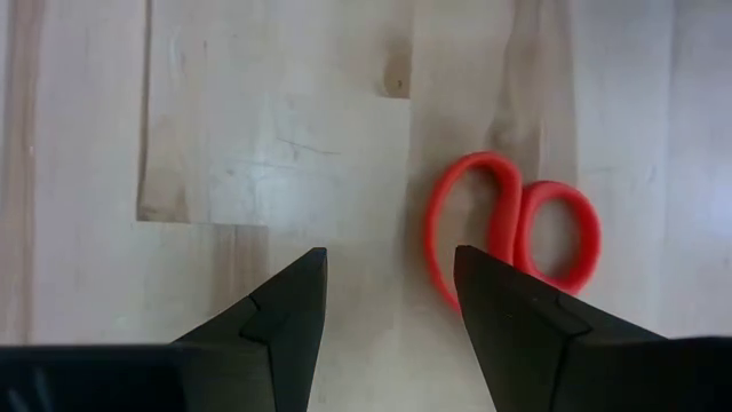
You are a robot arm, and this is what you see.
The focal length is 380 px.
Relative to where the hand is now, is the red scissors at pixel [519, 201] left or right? right
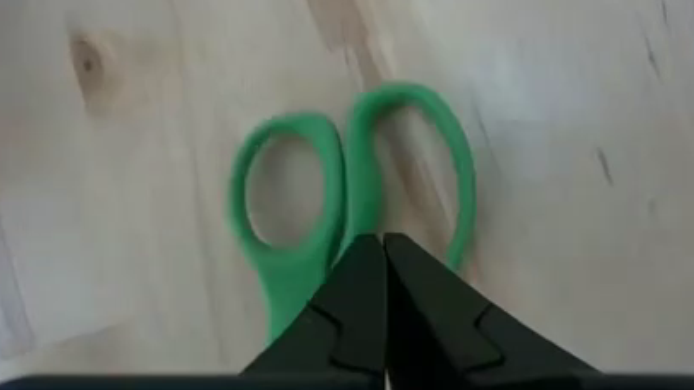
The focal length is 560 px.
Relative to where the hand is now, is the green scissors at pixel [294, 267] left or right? left
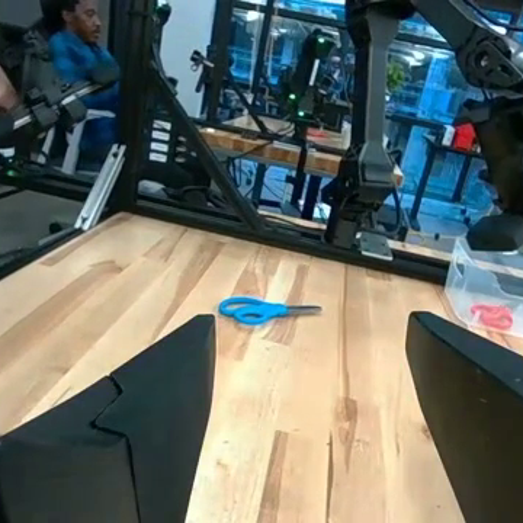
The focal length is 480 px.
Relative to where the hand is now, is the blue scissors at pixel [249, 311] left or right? left
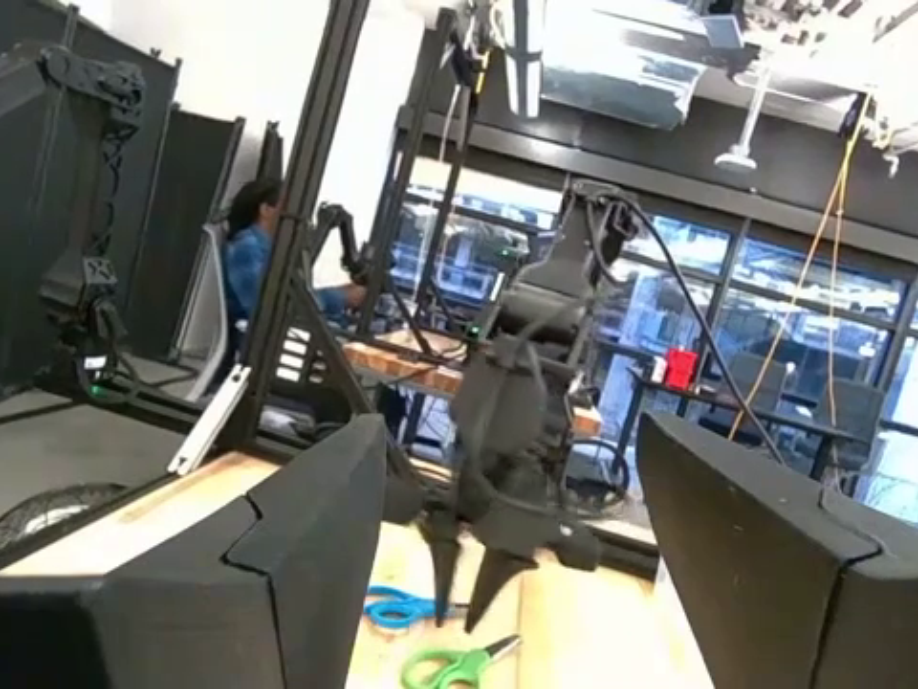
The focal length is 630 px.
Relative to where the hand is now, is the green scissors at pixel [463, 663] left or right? left
